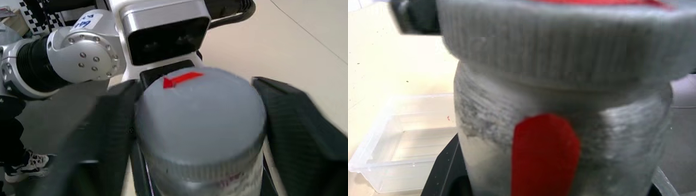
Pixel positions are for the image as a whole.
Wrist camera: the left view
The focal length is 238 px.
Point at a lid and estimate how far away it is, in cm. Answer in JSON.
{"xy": [200, 118], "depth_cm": 7.7}
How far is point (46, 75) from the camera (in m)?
0.22
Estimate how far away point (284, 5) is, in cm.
58.0
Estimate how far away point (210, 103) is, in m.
0.08
